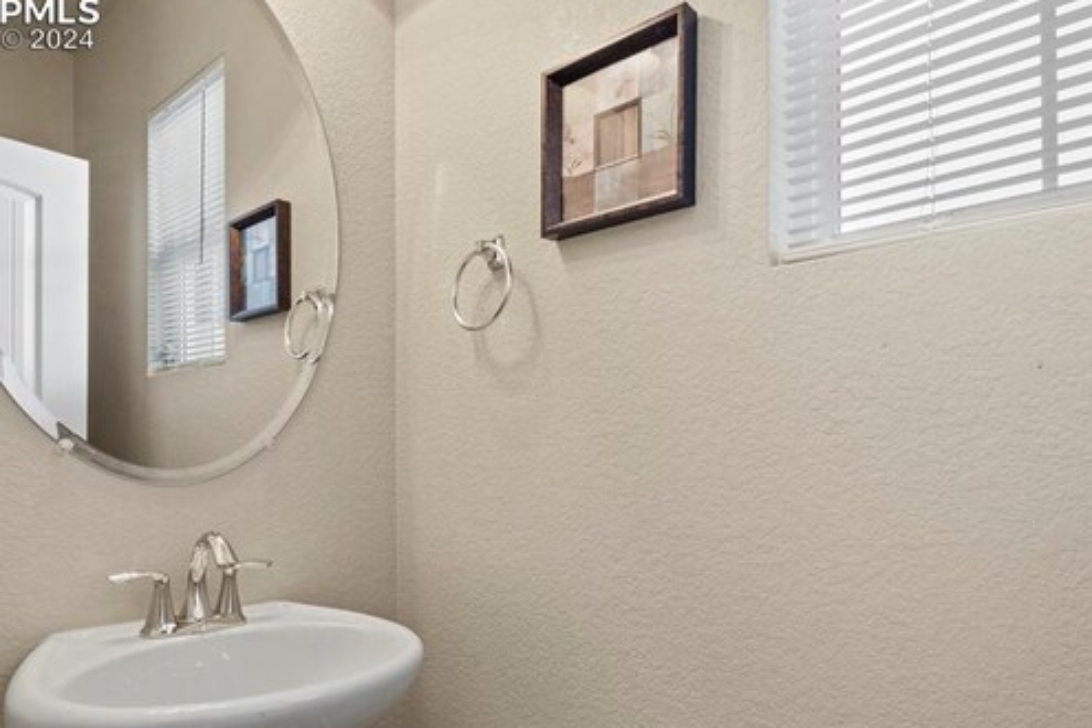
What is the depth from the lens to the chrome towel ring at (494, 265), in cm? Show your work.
Edges: (497, 235), (475, 332)
Physical size parallel to the image plane ≈ 17.3 cm
Apparent size = √((497 - 475)² + (332 - 235)²) = 99 px
Focal length ≈ 820 px
Distance from the camera = focal length · physical size / apparent size = 820 · 17.3 / 99 = 143.3 cm
